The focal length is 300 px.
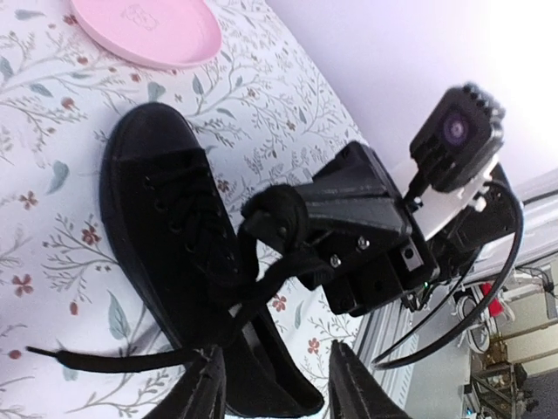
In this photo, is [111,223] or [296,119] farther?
[296,119]

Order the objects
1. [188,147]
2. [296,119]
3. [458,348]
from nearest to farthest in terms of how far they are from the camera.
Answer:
[188,147]
[296,119]
[458,348]

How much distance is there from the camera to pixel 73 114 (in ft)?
0.62

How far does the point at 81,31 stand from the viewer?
212mm

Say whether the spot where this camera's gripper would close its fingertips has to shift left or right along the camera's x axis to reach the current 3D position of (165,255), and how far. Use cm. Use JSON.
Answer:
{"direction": "left", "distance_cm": 6.8}

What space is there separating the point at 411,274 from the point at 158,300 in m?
0.15

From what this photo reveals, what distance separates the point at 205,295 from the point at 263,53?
41.3cm

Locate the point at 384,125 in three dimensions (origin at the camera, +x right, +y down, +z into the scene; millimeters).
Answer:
(248, -185, 640)

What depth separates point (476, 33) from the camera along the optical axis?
0.45m

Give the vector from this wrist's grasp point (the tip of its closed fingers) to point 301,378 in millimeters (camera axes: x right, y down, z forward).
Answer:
(19, 79, 106)

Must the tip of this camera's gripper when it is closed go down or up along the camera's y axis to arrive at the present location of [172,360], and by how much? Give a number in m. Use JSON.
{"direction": "down", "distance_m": 0.043}

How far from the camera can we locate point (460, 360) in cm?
62.9

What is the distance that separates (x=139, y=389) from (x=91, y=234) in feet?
0.35

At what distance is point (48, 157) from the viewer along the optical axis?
0.17 meters

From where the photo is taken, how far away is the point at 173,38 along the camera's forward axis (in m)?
0.29

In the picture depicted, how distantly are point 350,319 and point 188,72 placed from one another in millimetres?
348

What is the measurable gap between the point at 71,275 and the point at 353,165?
0.18m

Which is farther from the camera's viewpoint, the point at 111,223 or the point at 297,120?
the point at 297,120

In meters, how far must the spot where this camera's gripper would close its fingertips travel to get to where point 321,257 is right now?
0.08

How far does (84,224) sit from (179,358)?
4.21 inches

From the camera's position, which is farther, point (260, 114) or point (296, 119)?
point (296, 119)

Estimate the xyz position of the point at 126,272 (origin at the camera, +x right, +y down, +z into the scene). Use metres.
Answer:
(-0.099, 0.045, 0.177)

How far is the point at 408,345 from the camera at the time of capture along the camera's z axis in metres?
0.42

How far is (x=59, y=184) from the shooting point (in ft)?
0.55

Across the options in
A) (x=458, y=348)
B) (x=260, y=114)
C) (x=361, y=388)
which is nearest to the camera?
(x=361, y=388)

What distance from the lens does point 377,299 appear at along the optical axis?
0.16 m

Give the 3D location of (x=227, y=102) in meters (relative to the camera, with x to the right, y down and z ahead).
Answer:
(-0.057, -0.120, 0.331)
